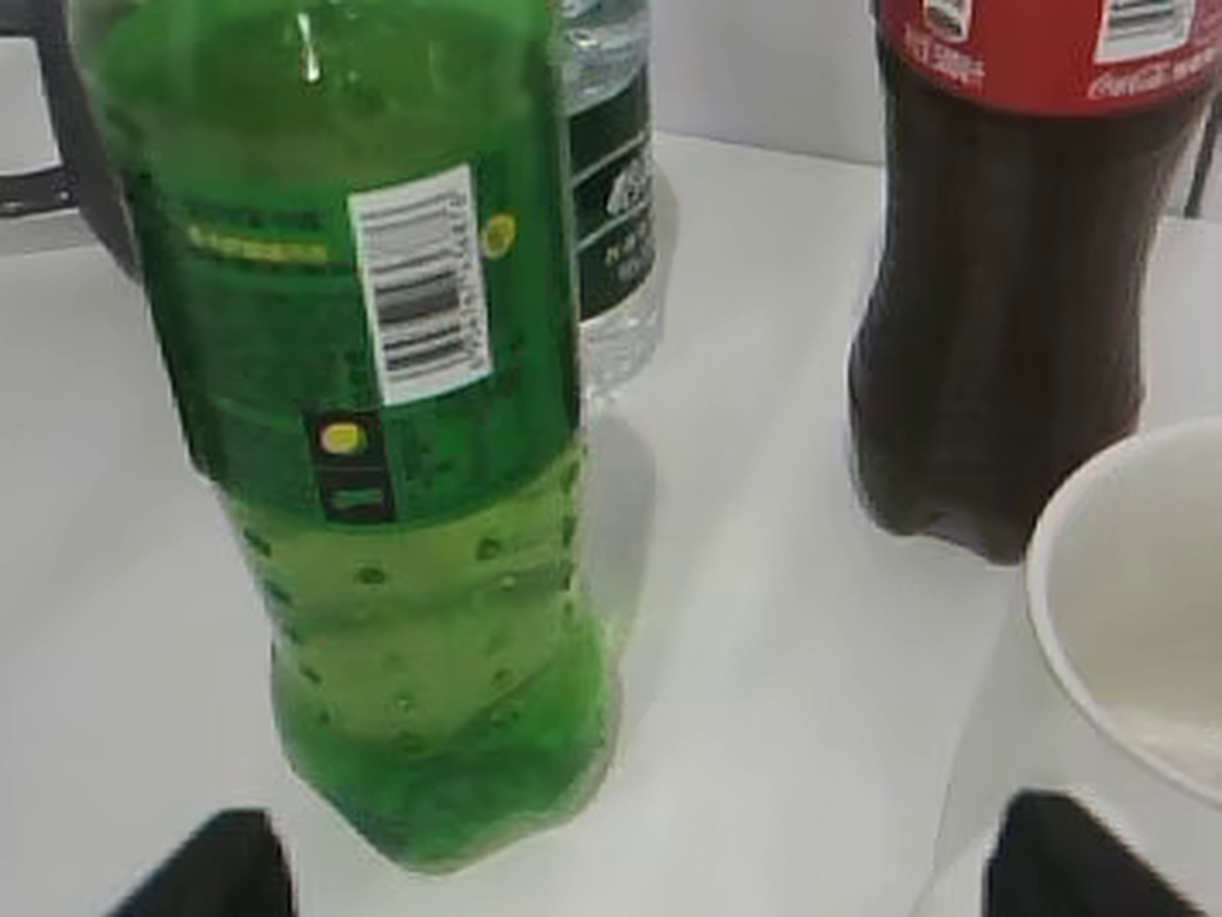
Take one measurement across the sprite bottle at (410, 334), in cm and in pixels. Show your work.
Physical size ≈ 5.7 cm
Opposite edges: (165, 355), (575, 321)
Size in the image = √((575 − 165)² + (355 − 321)²) = 411 px
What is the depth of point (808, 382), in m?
0.396
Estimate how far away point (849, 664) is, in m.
0.329
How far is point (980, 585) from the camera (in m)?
0.348
